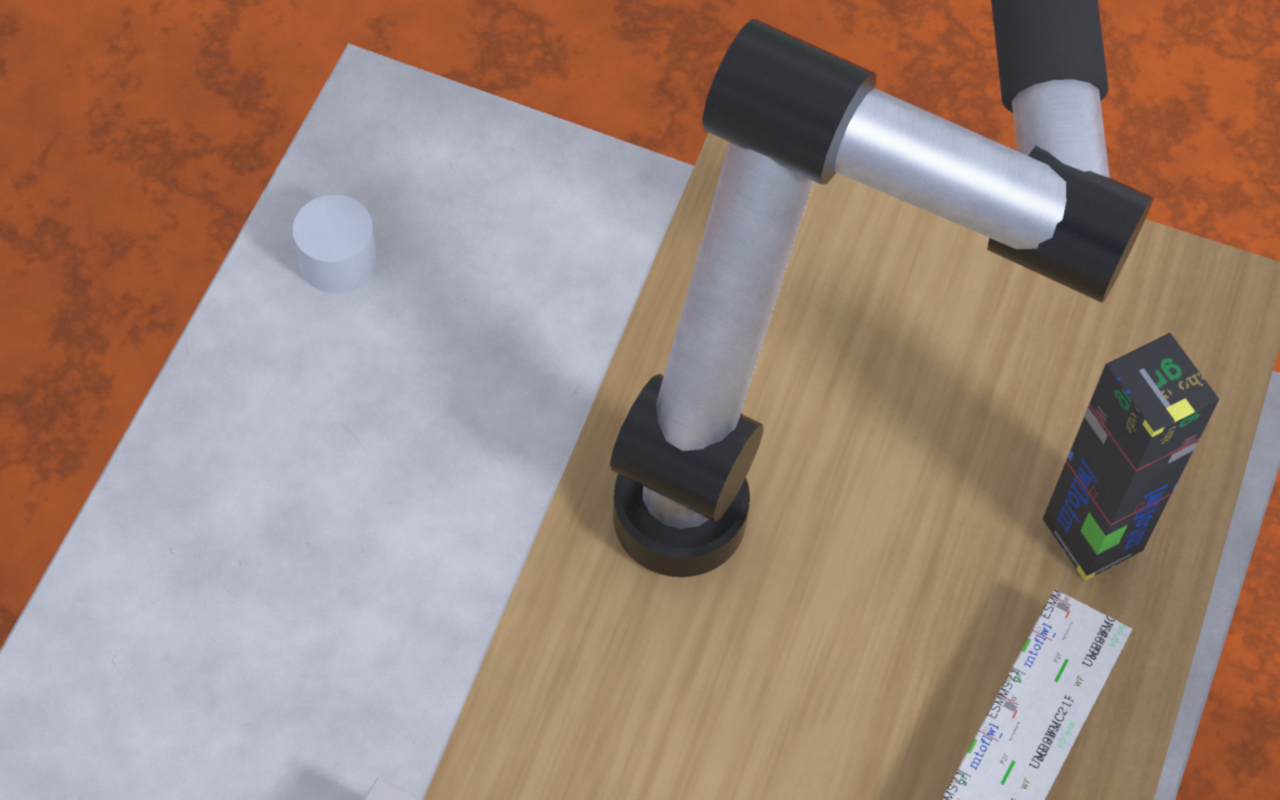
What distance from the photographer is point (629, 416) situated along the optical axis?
132.0 cm

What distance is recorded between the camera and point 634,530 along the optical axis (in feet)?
4.530

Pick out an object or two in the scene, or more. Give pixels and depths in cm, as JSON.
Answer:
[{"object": "cylinder", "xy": [334, 243], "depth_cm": 146.2}]

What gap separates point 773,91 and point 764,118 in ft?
0.044

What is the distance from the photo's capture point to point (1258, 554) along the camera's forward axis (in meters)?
2.404

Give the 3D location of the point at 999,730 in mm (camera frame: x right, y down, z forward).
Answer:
(194, 179, 1327)

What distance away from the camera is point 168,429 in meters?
1.441

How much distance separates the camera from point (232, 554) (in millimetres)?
1404

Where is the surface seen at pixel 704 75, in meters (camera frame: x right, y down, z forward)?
(0.070, -0.351, 2.655)

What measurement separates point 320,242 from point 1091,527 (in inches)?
18.93

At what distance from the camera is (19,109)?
260.7 centimetres

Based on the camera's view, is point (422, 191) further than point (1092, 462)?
Yes

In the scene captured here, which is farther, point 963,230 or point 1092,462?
point 963,230

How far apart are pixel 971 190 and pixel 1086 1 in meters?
0.139

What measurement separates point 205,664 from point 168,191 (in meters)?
1.271

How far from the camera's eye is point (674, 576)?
1.400 metres

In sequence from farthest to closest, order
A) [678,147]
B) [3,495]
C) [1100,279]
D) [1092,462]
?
[678,147] > [3,495] > [1092,462] > [1100,279]

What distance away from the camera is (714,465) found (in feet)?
4.296
